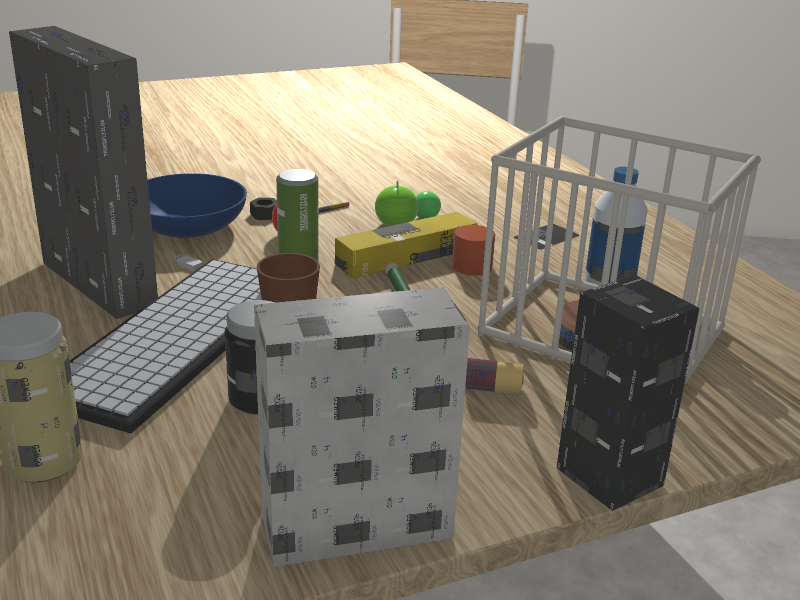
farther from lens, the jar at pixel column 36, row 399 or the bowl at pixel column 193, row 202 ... the bowl
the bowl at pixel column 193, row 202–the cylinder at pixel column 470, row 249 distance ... 44.4 cm
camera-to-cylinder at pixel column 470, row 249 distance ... 127.9 cm
